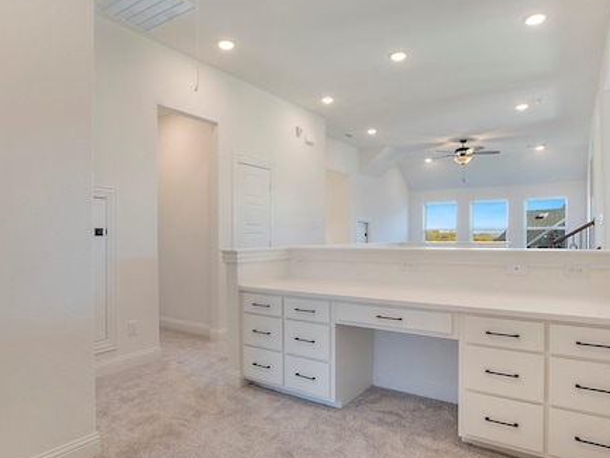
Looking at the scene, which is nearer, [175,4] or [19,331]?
[19,331]

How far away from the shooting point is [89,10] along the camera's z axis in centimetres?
210

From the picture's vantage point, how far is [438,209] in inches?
482

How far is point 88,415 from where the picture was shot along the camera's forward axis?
2.04 meters

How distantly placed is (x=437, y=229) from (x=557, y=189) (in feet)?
10.3

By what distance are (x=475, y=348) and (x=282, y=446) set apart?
3.76 ft

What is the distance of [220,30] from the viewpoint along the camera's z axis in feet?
12.2

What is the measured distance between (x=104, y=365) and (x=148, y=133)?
210cm

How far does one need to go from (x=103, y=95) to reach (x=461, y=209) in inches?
414

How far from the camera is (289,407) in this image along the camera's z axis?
2.68 meters

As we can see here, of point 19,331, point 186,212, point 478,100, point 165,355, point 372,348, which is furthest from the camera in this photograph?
point 478,100

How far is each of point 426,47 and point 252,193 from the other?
2.49 m

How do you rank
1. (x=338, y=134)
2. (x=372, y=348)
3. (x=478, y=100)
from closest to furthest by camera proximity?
(x=372, y=348)
(x=478, y=100)
(x=338, y=134)

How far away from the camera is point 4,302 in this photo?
1729 mm

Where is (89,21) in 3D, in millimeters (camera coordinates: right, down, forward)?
(-1123, -1076, 2097)

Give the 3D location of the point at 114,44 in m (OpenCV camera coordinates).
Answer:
(-1.66, -1.61, 3.52)

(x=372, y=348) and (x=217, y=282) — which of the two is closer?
(x=372, y=348)

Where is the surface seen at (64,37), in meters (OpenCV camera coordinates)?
(-1.19, -0.95, 1.99)

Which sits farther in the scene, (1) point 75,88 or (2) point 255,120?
(2) point 255,120

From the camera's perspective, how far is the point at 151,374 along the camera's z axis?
336 cm

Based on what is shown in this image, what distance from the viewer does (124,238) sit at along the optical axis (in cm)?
359

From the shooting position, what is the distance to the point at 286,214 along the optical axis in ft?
18.8

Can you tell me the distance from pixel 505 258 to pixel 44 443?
107 inches
